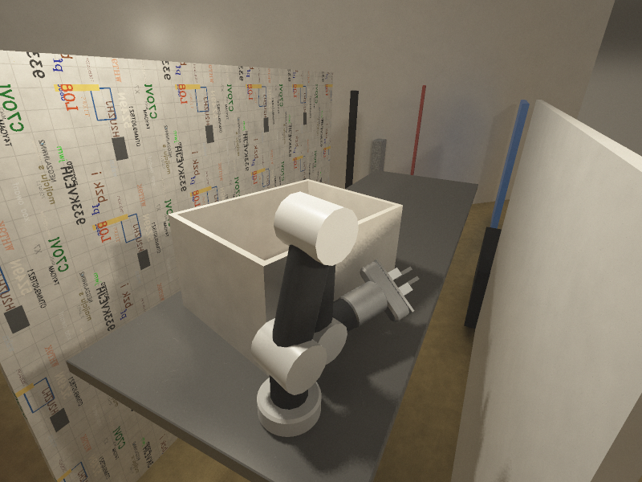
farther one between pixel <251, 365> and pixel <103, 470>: pixel <103, 470>
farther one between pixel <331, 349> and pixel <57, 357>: pixel <57, 357>
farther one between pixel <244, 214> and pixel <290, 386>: pixel <244, 214>
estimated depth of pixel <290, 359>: 18 inches
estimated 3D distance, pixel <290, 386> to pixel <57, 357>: 32 inches
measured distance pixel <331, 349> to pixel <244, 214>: 16 inches
